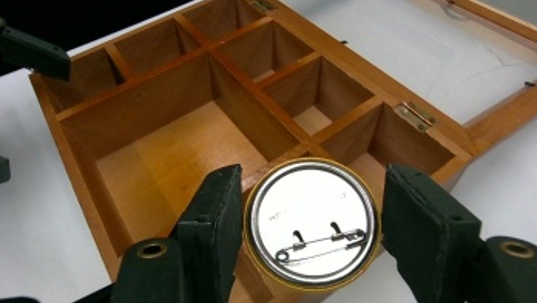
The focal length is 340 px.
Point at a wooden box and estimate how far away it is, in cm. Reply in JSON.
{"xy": [229, 85], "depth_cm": 25.6}
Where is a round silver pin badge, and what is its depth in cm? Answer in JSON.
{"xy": [310, 221], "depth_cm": 9.1}
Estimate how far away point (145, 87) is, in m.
0.250
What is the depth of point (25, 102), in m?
0.316
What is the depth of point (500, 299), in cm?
5.5
